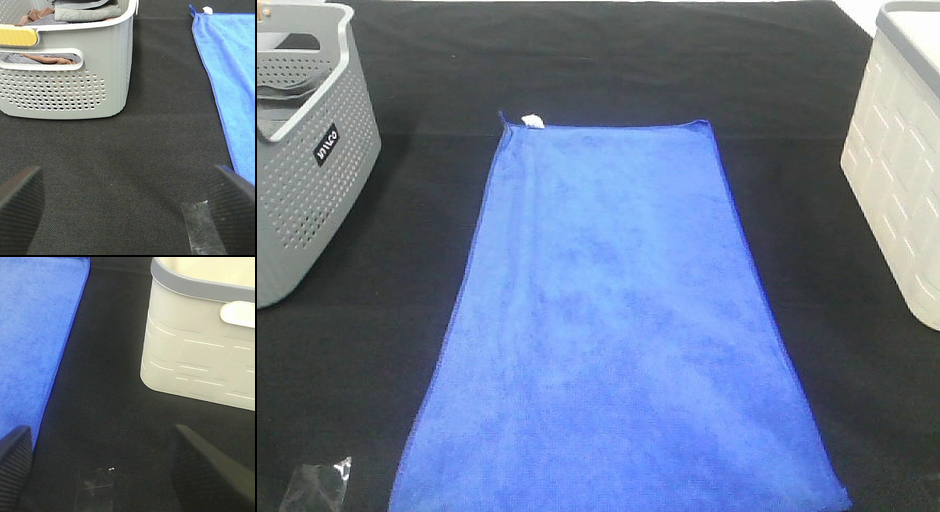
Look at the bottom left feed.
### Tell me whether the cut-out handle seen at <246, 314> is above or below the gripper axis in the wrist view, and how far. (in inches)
up by 1.3 inches

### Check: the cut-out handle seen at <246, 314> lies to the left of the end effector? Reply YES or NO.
NO

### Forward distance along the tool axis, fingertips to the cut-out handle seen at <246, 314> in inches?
around 6.8 inches

